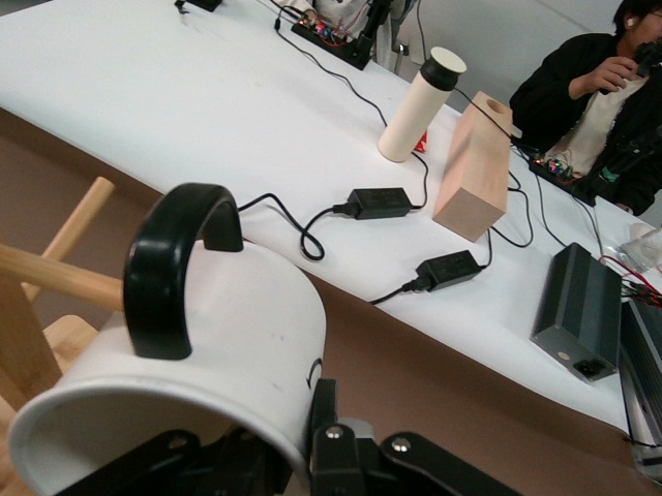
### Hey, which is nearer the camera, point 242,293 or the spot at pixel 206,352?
The spot at pixel 206,352.

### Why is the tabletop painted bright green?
It isn't green; it's white.

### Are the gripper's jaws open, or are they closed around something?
Closed around the mug's rim

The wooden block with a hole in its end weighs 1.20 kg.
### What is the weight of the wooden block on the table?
The wooden block weighs 1.20 kg.

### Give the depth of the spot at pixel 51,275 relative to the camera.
About 12.4 cm.

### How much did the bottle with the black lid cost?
I can't tell the bottle's price from a photo.

